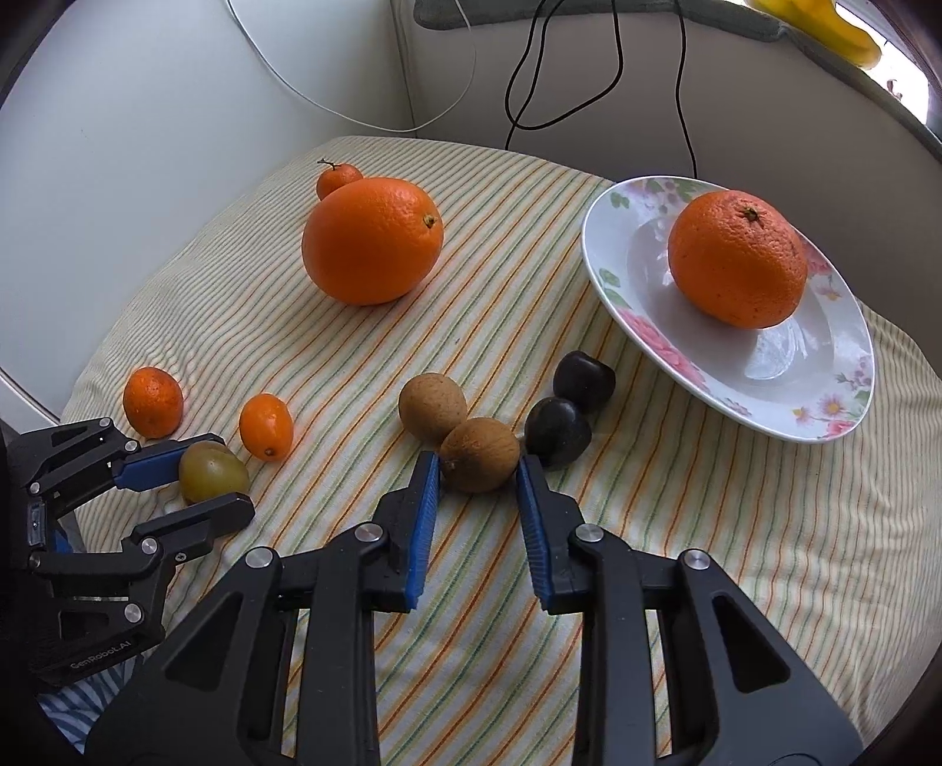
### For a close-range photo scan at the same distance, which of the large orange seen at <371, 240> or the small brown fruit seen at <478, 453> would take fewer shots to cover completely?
The small brown fruit.

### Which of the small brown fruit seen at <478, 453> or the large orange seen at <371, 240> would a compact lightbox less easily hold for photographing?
The large orange.

